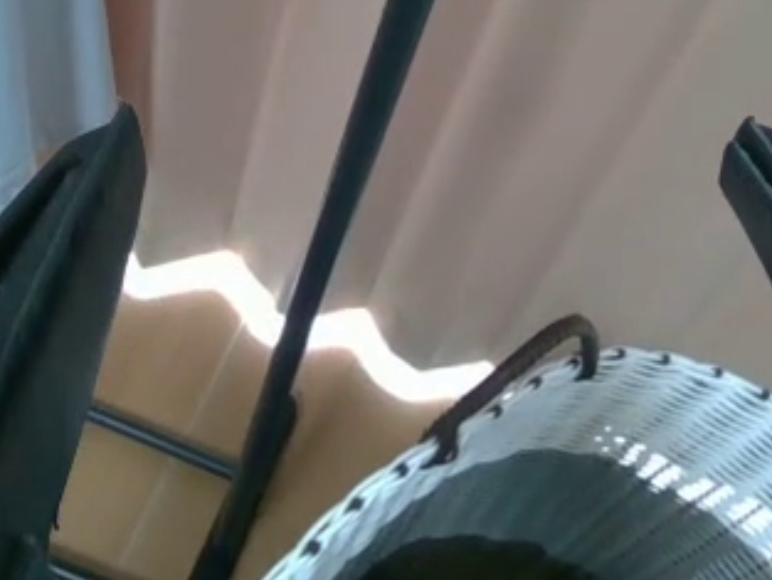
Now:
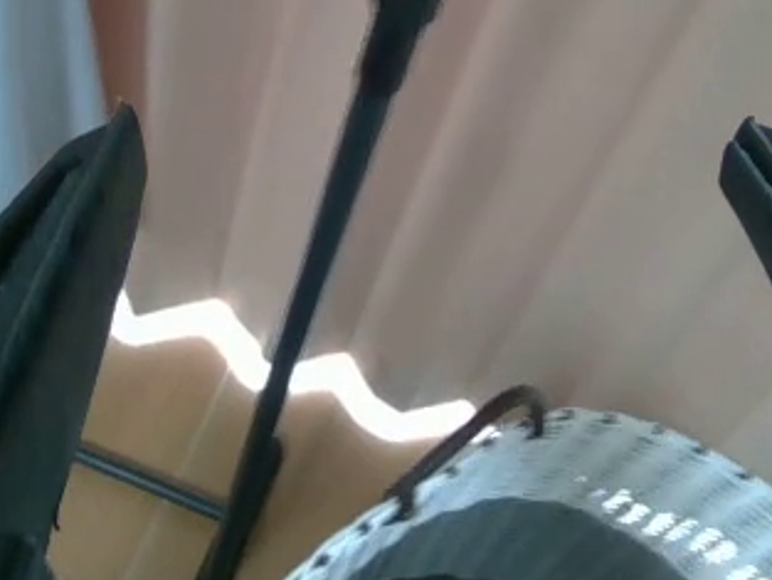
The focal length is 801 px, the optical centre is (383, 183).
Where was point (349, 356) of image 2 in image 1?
[367, 312]
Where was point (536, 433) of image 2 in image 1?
[585, 373]
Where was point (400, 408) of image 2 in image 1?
[419, 367]
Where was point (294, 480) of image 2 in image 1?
[309, 439]
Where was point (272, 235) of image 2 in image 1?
[287, 181]
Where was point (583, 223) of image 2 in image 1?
[623, 164]
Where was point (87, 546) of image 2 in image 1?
[91, 506]
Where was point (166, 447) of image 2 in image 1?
[175, 404]
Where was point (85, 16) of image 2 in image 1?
out of view
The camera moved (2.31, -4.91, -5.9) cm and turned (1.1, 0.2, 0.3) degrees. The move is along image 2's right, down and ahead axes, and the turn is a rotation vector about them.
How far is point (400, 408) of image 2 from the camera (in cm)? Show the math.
In image 1: (419, 367)
Lens distortion: small
Corrected for the turn = (419, 367) rotated by (-1.1, -0.2, -0.3) degrees = (417, 383)
Parallax in y = 383 - 408 = -25 px
Pixels from centre = 383 - 183 = 200 px
Depth = (focal length * move down - pixels from centre * move ahead) / parallax = (801 * (-4.91) - 200 * (-5.9)) / (-25) = (-3932.91 - (-1180)) / (-25) = -2752.91 / (-25) = 110.1 cm
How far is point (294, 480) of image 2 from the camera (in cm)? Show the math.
In image 1: (309, 439)
Lens distortion: small
Corrected for the turn = (309, 439) rotated by (-1.1, -0.2, -0.3) degrees = (307, 457)
Parallax in y = 457 - 480 = -23 px
Pixels from centre = 457 - 183 = 274 px
Depth = (focal length * move down - pixels from centre * move ahead) / parallax = (801 * (-4.91) - 274 * (-5.9)) / (-23) = (-3932.91 - (-1616.6)) / (-23) = -2316.31 / (-23) = 100.7 cm
